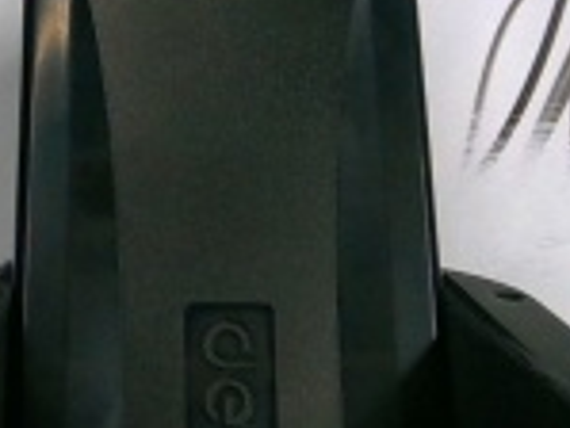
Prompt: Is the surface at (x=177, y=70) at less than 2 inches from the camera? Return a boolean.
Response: false

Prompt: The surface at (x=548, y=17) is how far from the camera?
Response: 5.6 inches

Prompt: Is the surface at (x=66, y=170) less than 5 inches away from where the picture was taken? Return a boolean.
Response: true

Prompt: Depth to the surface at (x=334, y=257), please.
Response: 3.3 inches

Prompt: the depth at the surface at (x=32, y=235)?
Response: 3.2 inches

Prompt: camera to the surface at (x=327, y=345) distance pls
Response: 3.2 inches

